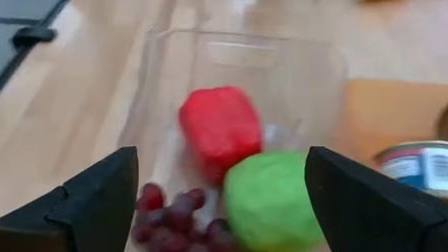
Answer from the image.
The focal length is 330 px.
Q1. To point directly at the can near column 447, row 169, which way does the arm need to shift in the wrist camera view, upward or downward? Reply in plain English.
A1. Down.

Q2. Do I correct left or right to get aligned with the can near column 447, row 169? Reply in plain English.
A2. For the can near column 447, row 169, it's right.

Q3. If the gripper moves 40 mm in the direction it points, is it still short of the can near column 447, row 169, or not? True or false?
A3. True

